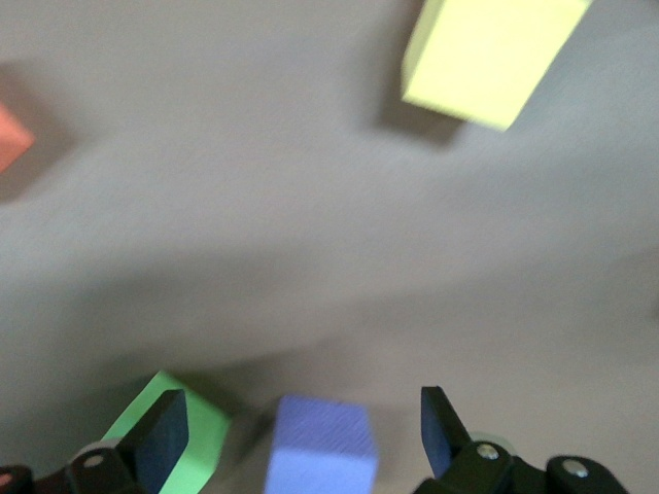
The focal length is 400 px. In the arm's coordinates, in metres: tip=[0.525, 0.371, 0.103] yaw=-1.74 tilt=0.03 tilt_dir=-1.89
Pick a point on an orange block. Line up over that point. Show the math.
Orange block: at (16, 138)
Where the gripper would land: (309, 317)
Error right in the picture ≈ -0.169 m
Error up in the picture ≈ 0.118 m
Picture right, in the arm's axes = (cos(yaw), sin(yaw)) = (cos(-1.74), sin(-1.74)) = (-0.168, -0.986)
Picture up, in the arm's axes = (-sin(yaw), cos(yaw)) = (0.986, -0.168)
Move = error right · picture right + error up · picture up = -0.169 · (-0.168, -0.986) + 0.118 · (0.986, -0.168) = (0.145, 0.147) m
Target = tip + move = (0.525, 0.371) + (0.145, 0.147) = (0.670, 0.518) m
Length of the move = √(0.145² + 0.147²) = 0.206 m
Lined up before the move (within 0.02 m)? 0.206 ≥ 0.02, so no
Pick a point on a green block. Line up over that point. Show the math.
Green block: at (209, 424)
Where the gripper would land: (309, 317)
Error right in the picture ≈ -0.065 m
Error up in the picture ≈ -0.064 m
Picture right, in the arm's axes = (cos(yaw), sin(yaw)) = (cos(-1.74), sin(-1.74)) = (-0.168, -0.986)
Picture up, in the arm's axes = (-sin(yaw), cos(yaw)) = (0.986, -0.168)
Move = error right · picture right + error up · picture up = -0.065 · (-0.168, -0.986) + (-0.064) · (0.986, -0.168) = (-0.052, 0.075) m
Target = tip + move = (0.525, 0.371) + (-0.052, 0.075) = (0.473, 0.446) m
Length of the move = √((-0.052)² + 0.075²) = 0.091 m
Lined up before the move (within 0.02 m)? 0.091 ≥ 0.02, so no
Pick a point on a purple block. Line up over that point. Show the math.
Purple block: at (323, 445)
Where the gripper would land: (309, 317)
Error right in the picture ≈ 0.008 m
Error up in the picture ≈ -0.060 m
Picture right, in the arm's axes = (cos(yaw), sin(yaw)) = (cos(-1.74), sin(-1.74)) = (-0.168, -0.986)
Picture up, in the arm's axes = (-sin(yaw), cos(yaw)) = (0.986, -0.168)
Move = error right · picture right + error up · picture up = 0.008 · (-0.168, -0.986) + (-0.060) · (0.986, -0.168) = (-0.061, 0.002) m
Target = tip + move = (0.525, 0.371) + (-0.061, 0.002) = (0.464, 0.373) m
Length of the move = √((-0.061)² + 0.002²) = 0.061 m
Lined up before the move (within 0.02 m)? 0.061 ≥ 0.02, so no
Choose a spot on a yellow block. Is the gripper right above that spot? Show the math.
Yellow block: at (479, 56)
Where the gripper would land: (309, 317)
Error right in the picture ≈ 0.087 m
Error up in the picture ≈ 0.148 m
Picture right, in the arm's axes = (cos(yaw), sin(yaw)) = (cos(-1.74), sin(-1.74)) = (-0.168, -0.986)
Picture up, in the arm's axes = (-sin(yaw), cos(yaw)) = (0.986, -0.168)
Move = error right · picture right + error up · picture up = 0.087 · (-0.168, -0.986) + 0.148 · (0.986, -0.168) = (0.131, -0.111) m
Target = tip + move = (0.525, 0.371) + (0.131, -0.111) = (0.656, 0.260) m
Length of the move = √(0.131² + (-0.111)²) = 0.172 m
Lined up (within 0.02 m)? 0.172 ≥ 0.02, so no
